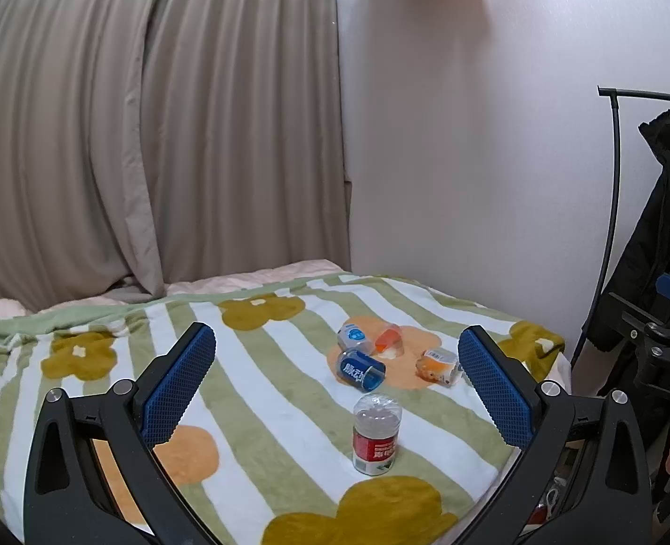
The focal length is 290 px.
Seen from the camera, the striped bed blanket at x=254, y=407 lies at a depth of 19.1 inches.
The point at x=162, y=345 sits 24.7 inches from the camera.
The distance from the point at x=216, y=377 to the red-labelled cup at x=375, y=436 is 14.7 inches.
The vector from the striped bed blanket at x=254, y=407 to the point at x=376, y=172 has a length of 41.6 inches.
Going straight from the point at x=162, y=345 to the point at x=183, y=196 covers 23.2 inches.
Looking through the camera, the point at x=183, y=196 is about 37.9 inches away.
